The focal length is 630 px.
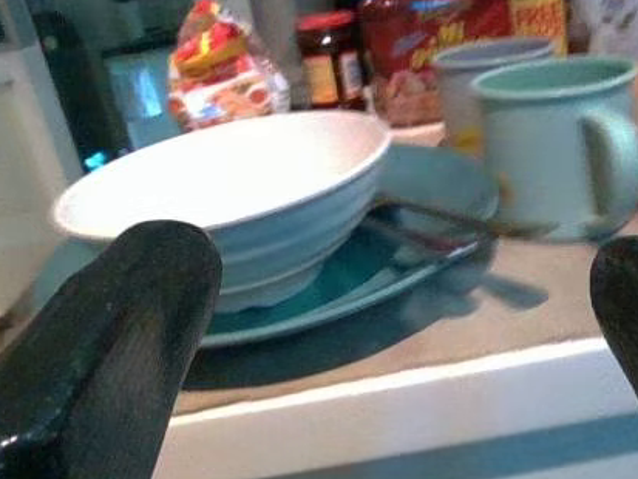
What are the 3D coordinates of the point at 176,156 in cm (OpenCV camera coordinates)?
(-7.9, -4.6, 35.4)

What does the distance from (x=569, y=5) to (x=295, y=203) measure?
41.5cm

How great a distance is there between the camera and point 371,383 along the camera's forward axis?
0.24 m

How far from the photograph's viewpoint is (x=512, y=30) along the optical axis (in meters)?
0.52

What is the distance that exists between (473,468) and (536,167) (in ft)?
0.45

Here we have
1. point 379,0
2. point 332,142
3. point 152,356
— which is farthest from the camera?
point 379,0

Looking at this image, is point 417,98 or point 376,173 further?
point 417,98

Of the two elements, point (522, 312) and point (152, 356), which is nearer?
point (152, 356)

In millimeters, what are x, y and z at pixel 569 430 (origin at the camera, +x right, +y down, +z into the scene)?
(104, 79, 261)

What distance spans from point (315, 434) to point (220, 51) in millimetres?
383

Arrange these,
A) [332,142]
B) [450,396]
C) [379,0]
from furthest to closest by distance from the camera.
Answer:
[379,0] → [332,142] → [450,396]

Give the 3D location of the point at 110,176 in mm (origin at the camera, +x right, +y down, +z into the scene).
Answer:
(-107, -32, 328)

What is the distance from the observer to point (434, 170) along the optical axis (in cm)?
35.8

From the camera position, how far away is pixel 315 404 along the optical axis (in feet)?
0.78

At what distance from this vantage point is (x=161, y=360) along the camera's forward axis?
83mm

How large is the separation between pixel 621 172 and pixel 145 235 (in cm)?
22.6

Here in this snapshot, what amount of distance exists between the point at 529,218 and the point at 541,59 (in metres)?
0.12

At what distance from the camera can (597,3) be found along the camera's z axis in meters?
0.50

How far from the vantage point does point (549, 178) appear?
0.947 feet

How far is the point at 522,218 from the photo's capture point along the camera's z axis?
1.007 feet

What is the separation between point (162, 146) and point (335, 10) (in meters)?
0.35

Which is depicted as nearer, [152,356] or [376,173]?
[152,356]

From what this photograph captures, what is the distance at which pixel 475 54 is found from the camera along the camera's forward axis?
0.42 m
